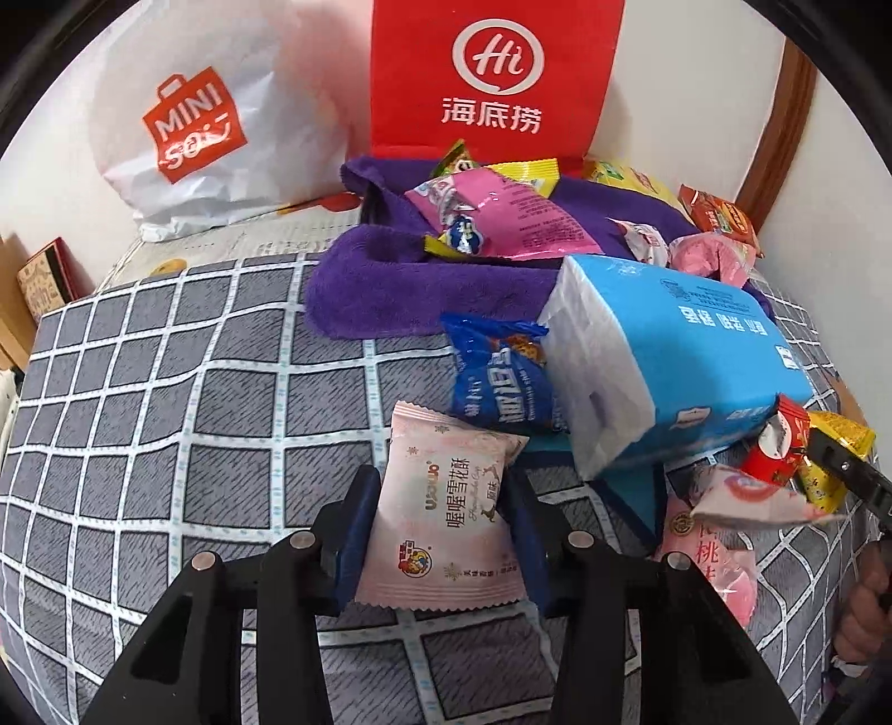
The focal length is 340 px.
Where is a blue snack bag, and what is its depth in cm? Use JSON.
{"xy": [502, 374], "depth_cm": 13.3}
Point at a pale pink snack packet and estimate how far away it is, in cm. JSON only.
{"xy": [446, 519], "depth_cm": 9.5}
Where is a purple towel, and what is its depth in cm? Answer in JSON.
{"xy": [402, 285], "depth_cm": 14.8}
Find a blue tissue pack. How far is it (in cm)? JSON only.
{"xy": [669, 363], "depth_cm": 9.7}
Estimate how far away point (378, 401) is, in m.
0.145
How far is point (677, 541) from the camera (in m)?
0.100
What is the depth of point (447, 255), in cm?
19.0
